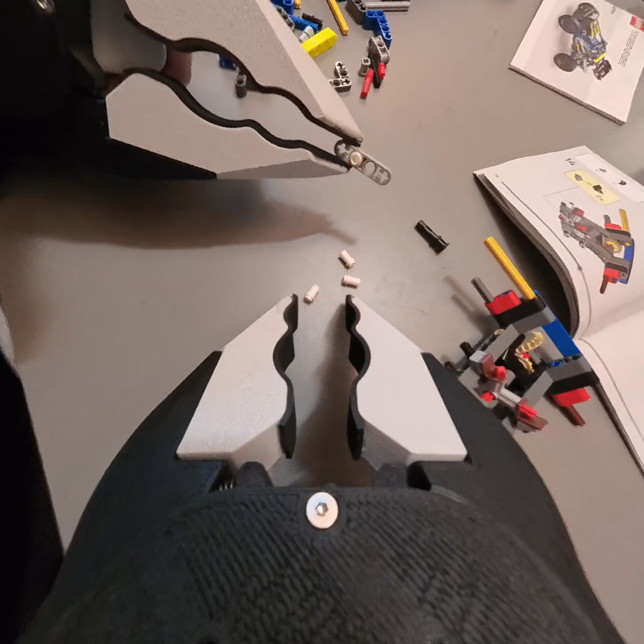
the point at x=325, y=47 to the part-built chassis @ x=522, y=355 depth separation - 6 cm.
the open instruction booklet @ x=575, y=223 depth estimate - 17 cm.
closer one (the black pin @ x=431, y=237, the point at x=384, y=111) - The black pin @ x=431, y=237.
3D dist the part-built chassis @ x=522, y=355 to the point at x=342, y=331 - 10 cm.
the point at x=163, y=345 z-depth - 14 cm.
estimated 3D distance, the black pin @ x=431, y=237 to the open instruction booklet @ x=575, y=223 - 9 cm.
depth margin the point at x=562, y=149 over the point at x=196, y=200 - 4 cm.
